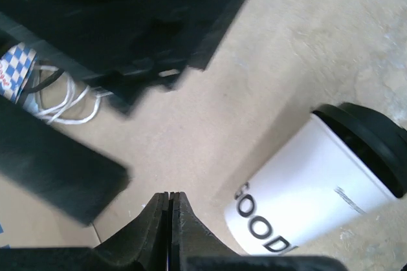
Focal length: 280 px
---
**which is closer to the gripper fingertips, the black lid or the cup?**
the cup

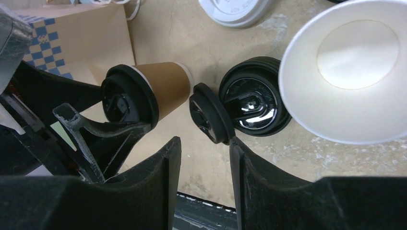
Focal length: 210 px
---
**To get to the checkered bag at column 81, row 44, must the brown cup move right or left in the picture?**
left

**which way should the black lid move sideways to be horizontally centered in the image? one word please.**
right

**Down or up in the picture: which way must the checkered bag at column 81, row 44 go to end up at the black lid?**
down

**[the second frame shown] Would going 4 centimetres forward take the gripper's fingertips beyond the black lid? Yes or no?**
no

